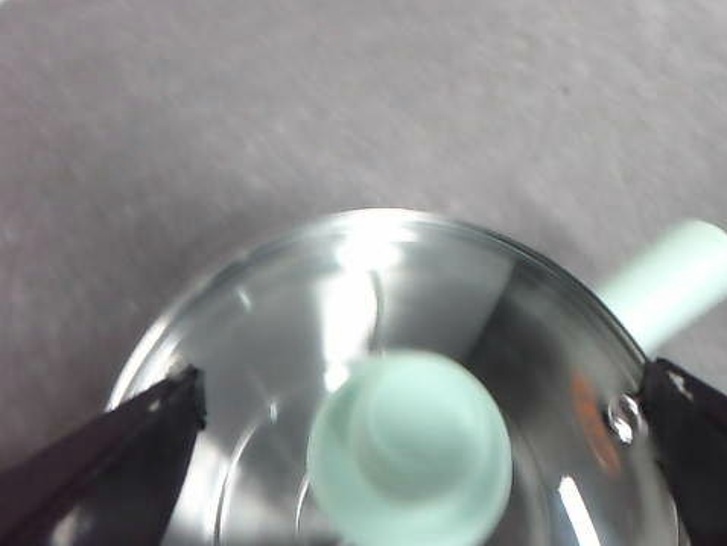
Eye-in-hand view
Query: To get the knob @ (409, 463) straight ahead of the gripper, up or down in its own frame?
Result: Down.
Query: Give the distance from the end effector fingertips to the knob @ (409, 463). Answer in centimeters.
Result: 3.2 cm.
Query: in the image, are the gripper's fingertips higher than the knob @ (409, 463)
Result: Yes.
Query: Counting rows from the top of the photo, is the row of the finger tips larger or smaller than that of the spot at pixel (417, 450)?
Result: Smaller.
